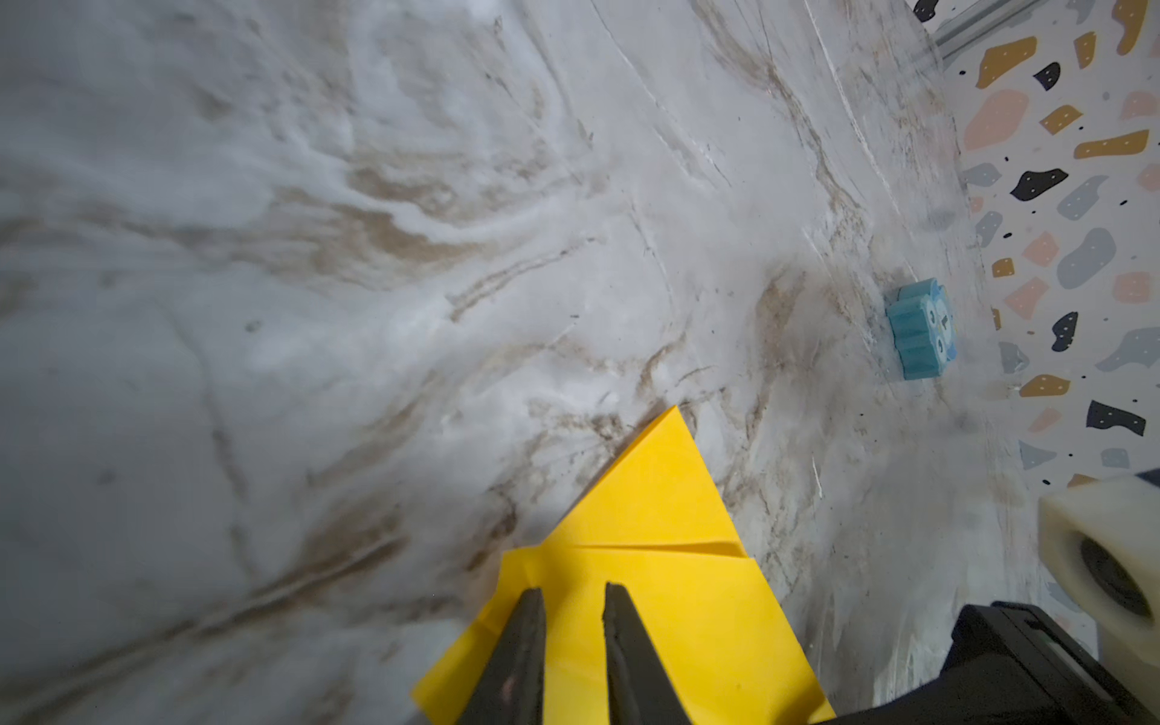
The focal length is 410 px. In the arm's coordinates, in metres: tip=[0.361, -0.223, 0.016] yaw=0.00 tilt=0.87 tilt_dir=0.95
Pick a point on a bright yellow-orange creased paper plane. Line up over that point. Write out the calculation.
Bright yellow-orange creased paper plane: pixel (646, 534)
Going straight down, the gripper lands at: (552, 609)
Gap right in the image: about 0.033 m
Gap up in the image: about 0.013 m
Image right, in the arm's axes = (cos(yaw), sin(yaw)) = (cos(0.00), sin(0.00)) = (1.000, 0.000)
Image up, in the arm's axes = (-sin(yaw), cos(yaw)) = (0.000, 1.000)
Move = gap right * image right + gap up * image up = 0.033 * (1.000, 0.000) + 0.013 * (0.000, 1.000) = (0.033, 0.013) m
Target = tip + move = (0.361, -0.223) + (0.033, 0.013) = (0.394, -0.210) m
Length of the move = sqrt(0.033^2 + 0.013^2) = 0.035 m
Lined up already (within 0.02 m)? 0.035 >= 0.02, so no
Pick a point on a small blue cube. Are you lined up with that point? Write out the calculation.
Small blue cube: pixel (920, 315)
Going straight down, the gripper lands at: (552, 609)
Gap right in the image: about 0.262 m
Gap up in the image: about 0.119 m
Image right, in the arm's axes = (cos(yaw), sin(yaw)) = (cos(0.00), sin(0.00)) = (1.000, 0.000)
Image up, in the arm's axes = (-sin(yaw), cos(yaw)) = (0.000, 1.000)
Move = gap right * image right + gap up * image up = 0.262 * (1.000, 0.000) + 0.119 * (0.000, 1.000) = (0.262, 0.119) m
Target = tip + move = (0.361, -0.223) + (0.262, 0.119) = (0.623, -0.104) m
Length of the move = sqrt(0.262^2 + 0.119^2) = 0.288 m
Lined up (within 0.02 m)? 0.288 >= 0.02, so no
